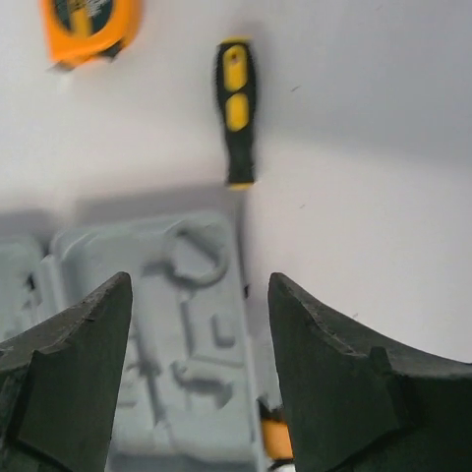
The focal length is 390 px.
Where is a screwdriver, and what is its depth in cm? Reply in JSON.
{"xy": [236, 83], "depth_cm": 20.8}
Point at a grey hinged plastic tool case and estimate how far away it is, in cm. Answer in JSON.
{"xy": [186, 413], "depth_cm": 27.1}
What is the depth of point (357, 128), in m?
0.22
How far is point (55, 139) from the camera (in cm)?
25.7
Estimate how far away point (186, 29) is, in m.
0.23
